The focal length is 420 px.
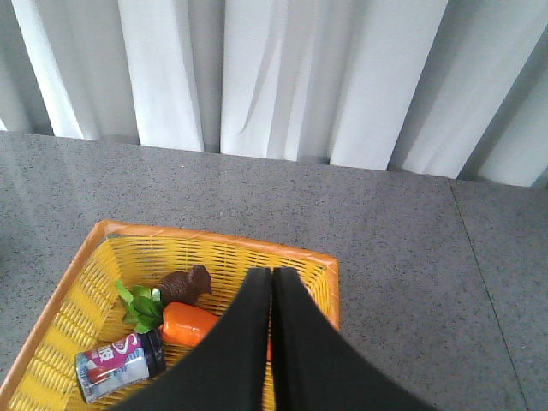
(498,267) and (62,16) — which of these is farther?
(498,267)

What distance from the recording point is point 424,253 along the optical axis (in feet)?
1.974

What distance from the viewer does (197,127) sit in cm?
65.5

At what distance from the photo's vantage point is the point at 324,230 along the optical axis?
2.004 ft

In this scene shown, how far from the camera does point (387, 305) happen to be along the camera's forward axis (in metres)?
0.540

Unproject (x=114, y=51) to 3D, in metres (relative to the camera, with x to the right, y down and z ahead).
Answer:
(-0.226, -0.207, 0.611)

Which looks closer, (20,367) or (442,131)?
(20,367)

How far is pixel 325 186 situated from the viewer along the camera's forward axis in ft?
2.199

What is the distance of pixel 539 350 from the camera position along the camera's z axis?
51.8 centimetres

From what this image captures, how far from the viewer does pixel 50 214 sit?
0.581 metres

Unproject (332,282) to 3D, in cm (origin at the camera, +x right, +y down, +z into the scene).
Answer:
(7.0, 9.9, 48.2)

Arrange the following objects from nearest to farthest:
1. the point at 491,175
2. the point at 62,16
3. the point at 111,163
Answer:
the point at 62,16
the point at 111,163
the point at 491,175

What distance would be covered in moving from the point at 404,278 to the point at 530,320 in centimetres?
16.3

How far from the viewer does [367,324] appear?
0.520 meters

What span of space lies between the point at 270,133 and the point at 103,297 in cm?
33.5

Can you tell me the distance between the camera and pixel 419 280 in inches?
22.43

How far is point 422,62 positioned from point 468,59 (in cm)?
6.3

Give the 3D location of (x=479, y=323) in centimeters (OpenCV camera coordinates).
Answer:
(26.3, 16.1, 53.5)

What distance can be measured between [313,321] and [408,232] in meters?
0.576

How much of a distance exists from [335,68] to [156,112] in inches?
10.78

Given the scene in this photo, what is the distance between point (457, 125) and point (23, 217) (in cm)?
62.6

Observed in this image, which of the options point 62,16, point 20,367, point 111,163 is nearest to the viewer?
point 20,367

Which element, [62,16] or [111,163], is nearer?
[62,16]
